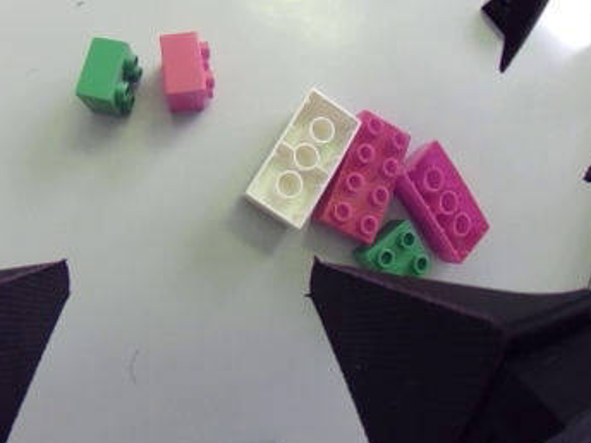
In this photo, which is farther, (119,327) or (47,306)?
(119,327)

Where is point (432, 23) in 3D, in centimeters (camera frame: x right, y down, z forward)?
(10.3, -12.8, 23.5)

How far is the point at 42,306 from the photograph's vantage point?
8.3cm

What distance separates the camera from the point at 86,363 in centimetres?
18.1

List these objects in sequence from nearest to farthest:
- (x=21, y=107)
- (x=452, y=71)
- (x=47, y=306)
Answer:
(x=47, y=306)
(x=21, y=107)
(x=452, y=71)

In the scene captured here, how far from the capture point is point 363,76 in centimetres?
22.0

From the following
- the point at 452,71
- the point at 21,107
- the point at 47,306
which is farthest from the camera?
the point at 452,71

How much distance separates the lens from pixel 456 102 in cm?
23.6

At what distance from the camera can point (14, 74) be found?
16.9 centimetres

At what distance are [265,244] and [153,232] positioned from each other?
58 millimetres

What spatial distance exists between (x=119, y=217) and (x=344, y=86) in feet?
0.476

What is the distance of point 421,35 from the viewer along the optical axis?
9.12 inches

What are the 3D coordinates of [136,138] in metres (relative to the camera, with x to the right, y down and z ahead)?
(-0.082, -0.043, 0.188)

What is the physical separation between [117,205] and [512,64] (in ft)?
0.968

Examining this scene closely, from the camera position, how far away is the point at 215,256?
7.80 inches

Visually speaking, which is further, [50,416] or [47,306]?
[50,416]

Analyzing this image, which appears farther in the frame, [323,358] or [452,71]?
[452,71]

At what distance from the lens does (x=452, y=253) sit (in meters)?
0.209

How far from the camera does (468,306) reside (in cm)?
6.1

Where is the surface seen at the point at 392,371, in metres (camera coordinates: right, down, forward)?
(0.022, 0.032, 0.078)

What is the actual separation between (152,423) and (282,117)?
186 millimetres

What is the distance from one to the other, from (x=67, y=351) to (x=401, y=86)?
0.808ft

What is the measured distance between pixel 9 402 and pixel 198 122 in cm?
16.3
